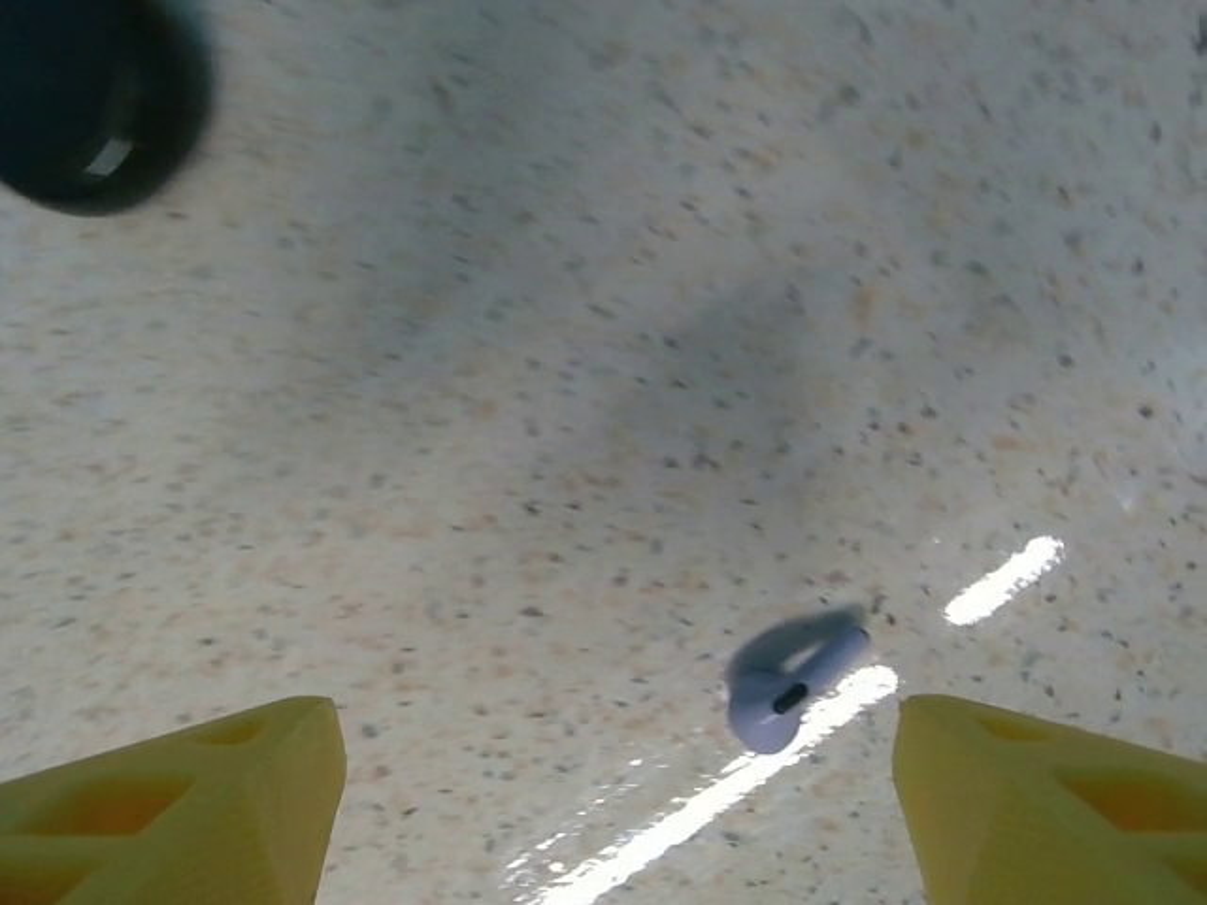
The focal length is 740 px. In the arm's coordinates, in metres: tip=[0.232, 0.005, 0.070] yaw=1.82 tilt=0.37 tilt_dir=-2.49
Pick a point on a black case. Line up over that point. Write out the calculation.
Black case: pixel (95, 95)
Spot straight below the gripper: (659, 591)
Error right in the picture ≈ -0.102 m
Error up in the picture ≈ 0.097 m
Picture right, in the arm's axes = (cos(yaw), sin(yaw)) = (cos(1.82), sin(1.82)) = (-0.247, 0.969)
Picture up, in the arm's axes = (-sin(yaw), cos(yaw)) = (-0.969, -0.247)
Move = error right × picture right + error up × picture up = -0.102 × (-0.247, 0.969) + 0.097 × (-0.969, -0.247) = (-0.069, -0.123) m
New position = tip + move = (0.232, 0.005) + (-0.069, -0.123) = (0.163, -0.118) m
Distance to move = √((-0.069)² + (-0.123)²) = 0.141 m
Lined up already (within 0.02 m)? 0.141 ≥ 0.02, so no
